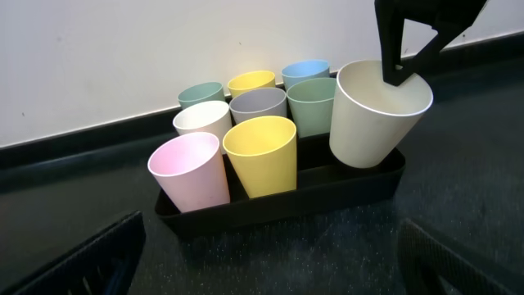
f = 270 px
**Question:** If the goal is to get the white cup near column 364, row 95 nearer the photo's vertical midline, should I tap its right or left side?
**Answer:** right

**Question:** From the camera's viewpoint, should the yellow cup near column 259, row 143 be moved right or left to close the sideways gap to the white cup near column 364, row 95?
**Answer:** right

